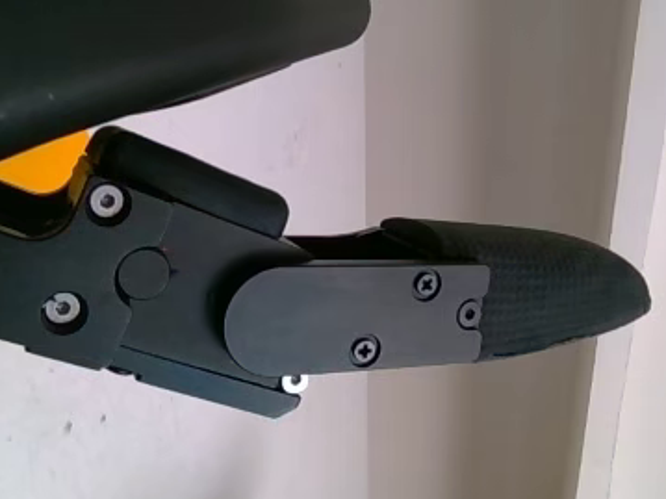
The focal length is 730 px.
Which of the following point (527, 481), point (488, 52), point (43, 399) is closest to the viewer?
point (43, 399)

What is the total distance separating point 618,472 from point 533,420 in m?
0.09

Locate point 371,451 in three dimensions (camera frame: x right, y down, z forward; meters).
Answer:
(0.034, 0.179, 0.666)

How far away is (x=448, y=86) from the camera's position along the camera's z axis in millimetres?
518

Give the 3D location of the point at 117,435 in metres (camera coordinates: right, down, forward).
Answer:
(-0.082, 0.070, 0.279)

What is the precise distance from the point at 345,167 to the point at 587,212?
178mm

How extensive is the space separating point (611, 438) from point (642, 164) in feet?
0.73

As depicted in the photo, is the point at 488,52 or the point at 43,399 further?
the point at 488,52

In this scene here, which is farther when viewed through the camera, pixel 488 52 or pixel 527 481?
pixel 527 481

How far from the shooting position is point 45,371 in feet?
0.77

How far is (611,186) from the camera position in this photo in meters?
0.51

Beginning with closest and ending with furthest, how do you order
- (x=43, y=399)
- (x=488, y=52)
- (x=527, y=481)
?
(x=43, y=399) → (x=488, y=52) → (x=527, y=481)

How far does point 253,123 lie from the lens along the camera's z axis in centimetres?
36.4

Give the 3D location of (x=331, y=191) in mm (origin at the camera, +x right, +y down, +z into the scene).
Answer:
(-2, -40, 493)

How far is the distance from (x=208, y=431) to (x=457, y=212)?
0.28 m

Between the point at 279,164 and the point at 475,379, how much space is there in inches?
11.72

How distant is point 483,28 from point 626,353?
261 millimetres

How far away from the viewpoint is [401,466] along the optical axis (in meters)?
0.67

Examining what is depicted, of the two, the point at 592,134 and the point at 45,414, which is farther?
the point at 592,134

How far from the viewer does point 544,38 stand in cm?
48.9

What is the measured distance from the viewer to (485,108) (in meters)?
0.52

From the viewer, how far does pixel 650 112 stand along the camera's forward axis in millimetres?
480

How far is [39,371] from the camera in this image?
0.765 ft
